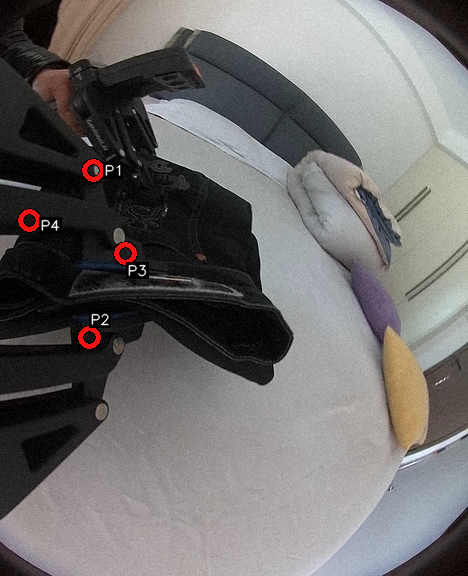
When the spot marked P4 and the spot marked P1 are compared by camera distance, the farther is the spot marked P1.
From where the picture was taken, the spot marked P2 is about 7.0 cm away.
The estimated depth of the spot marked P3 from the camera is 8.8 cm.
